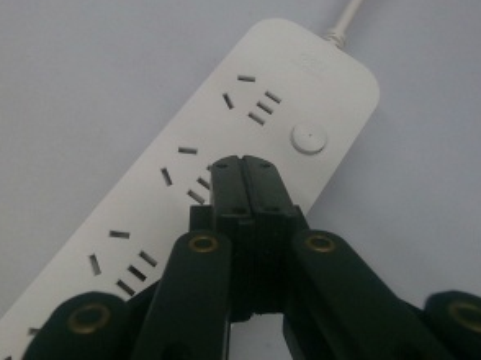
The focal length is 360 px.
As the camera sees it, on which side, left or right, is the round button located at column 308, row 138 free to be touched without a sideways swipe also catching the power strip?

right

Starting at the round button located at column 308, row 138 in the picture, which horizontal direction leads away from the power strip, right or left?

right

